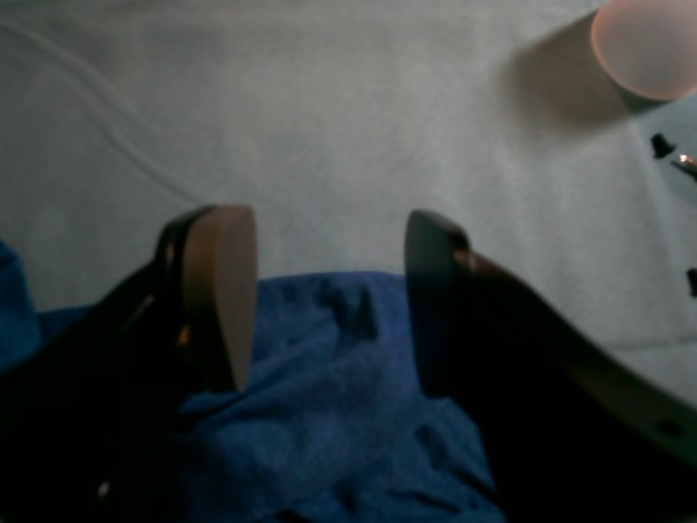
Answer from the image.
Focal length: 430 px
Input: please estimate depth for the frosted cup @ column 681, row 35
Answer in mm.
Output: I'd say 250 mm.
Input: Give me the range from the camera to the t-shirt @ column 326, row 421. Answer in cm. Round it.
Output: It's 19 cm away.
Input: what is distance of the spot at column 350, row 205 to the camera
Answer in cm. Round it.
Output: I'd say 24 cm.
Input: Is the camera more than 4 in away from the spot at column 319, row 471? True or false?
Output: True.
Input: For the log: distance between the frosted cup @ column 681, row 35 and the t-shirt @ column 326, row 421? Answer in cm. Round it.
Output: I'd say 28 cm.
